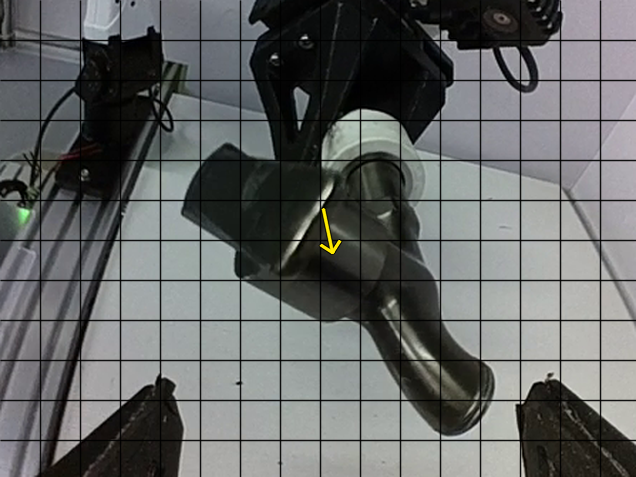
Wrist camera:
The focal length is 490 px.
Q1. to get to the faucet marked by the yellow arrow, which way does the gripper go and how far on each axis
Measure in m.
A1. left 0.006 / up 0.025 / forward 0.023

